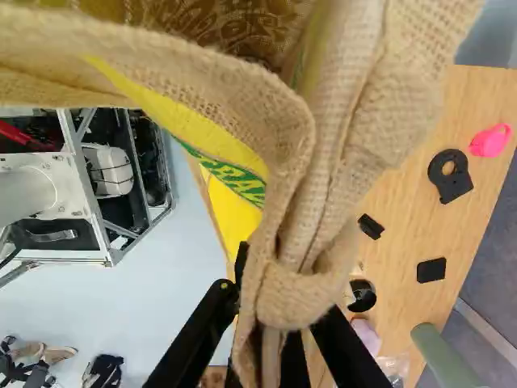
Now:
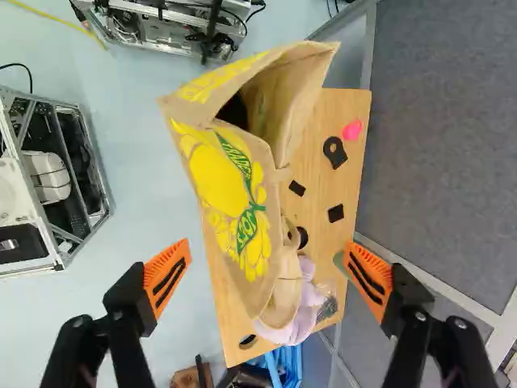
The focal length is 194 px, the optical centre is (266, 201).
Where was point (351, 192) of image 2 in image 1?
[466, 242]
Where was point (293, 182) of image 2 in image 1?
[365, 216]
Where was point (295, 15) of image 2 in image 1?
out of view
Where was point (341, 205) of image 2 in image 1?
[443, 259]
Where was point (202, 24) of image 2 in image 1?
out of view
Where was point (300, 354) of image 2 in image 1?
out of view
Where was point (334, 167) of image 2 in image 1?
[444, 200]
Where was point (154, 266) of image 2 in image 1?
moved
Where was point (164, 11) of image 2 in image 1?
out of view
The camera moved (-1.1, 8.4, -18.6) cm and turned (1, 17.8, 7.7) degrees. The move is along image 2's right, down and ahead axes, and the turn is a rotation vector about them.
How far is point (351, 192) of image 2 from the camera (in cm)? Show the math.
Same point in image 1: (466, 242)
Lens distortion: small
With the camera's turn undone = (466, 242) rotated by (-1, -17.8, -7.7) degrees = (373, 218)
Shift in y = 218 − 192 = 26 px
Pixels from centre = 218 − 201 = 17 px
Depth = (focal length × move down − pixels from centre × move ahead) ÷ shift = (194 × 8.4 − 17 × (-18.6)) ÷ 26 = (1629.6 − (-316.2)) ÷ 26 = 1945.8 ÷ 26 = 74.8 cm
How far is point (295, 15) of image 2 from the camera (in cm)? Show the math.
Same point in image 1: out of view, so can't triangulate
Estimated depth ≈ 110.3 cm
